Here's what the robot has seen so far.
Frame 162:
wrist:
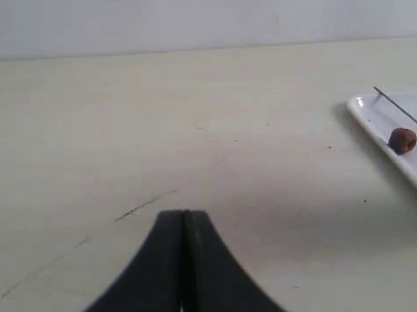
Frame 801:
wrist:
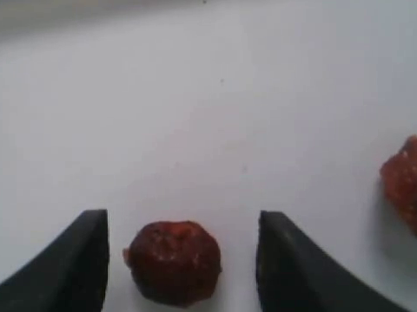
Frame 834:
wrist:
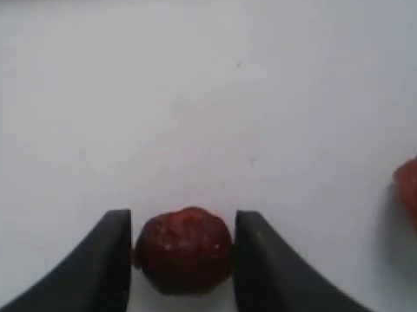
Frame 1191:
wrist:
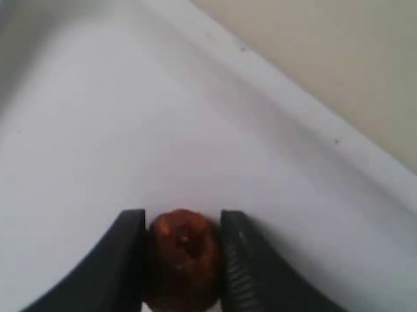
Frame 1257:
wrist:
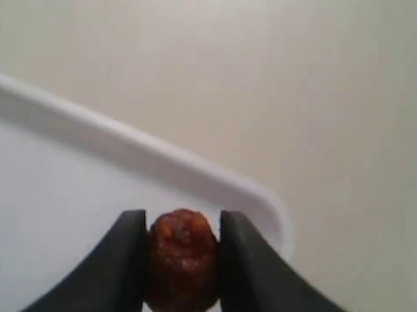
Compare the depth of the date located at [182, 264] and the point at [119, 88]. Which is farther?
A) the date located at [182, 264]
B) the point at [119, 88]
B
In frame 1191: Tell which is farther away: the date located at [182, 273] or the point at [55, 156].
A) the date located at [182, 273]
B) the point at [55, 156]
B
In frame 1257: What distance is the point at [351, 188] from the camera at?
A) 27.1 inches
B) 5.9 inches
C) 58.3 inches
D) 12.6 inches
D
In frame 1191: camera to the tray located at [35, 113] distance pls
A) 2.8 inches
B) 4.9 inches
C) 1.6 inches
B
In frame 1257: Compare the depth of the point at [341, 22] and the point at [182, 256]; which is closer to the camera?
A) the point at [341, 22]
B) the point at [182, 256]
B
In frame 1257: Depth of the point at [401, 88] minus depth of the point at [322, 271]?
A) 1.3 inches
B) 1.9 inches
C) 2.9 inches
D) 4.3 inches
C
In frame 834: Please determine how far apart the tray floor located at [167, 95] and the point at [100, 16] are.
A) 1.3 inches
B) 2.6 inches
A
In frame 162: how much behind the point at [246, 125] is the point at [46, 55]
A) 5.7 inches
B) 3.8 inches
A
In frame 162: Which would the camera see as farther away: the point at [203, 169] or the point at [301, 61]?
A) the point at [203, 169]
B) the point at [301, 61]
B
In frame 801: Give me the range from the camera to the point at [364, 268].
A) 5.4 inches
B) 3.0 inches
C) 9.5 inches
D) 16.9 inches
A
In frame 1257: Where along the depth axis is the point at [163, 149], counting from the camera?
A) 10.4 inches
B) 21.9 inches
A
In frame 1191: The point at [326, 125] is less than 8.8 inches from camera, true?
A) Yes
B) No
A
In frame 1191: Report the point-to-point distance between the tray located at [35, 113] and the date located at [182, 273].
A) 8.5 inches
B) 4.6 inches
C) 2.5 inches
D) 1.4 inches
C
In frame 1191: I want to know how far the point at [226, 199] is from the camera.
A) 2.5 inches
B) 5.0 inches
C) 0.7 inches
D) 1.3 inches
B
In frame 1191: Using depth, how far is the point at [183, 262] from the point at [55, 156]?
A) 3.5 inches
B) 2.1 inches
B
